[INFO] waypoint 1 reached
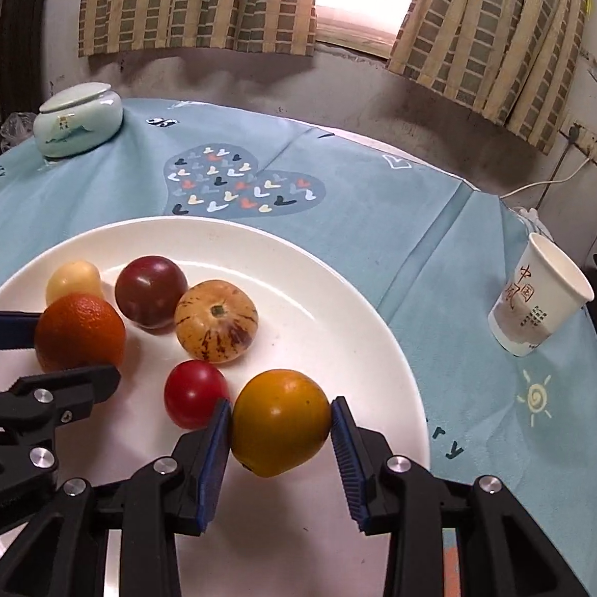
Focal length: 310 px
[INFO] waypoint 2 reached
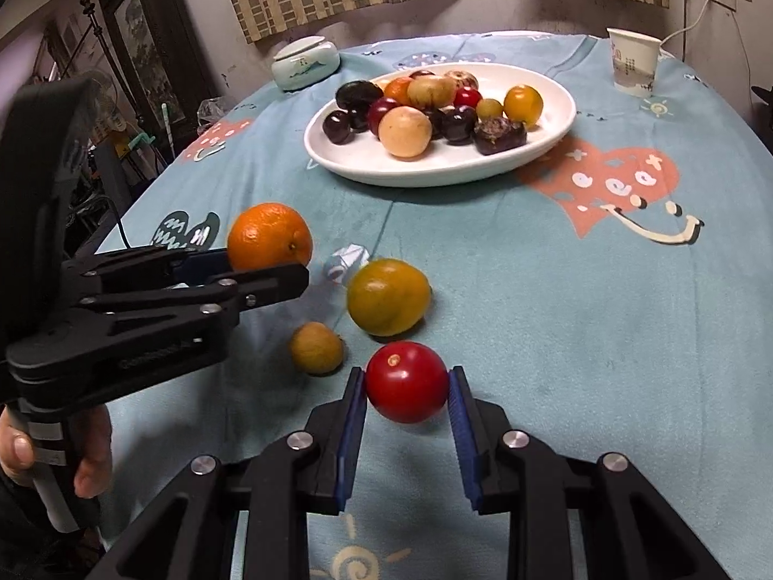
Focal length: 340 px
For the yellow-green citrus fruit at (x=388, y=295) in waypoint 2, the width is 3.9 cm.
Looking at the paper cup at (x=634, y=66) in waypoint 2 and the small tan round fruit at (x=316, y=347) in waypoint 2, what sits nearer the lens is the small tan round fruit.
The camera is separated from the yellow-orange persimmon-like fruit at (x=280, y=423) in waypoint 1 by 10.5 cm.
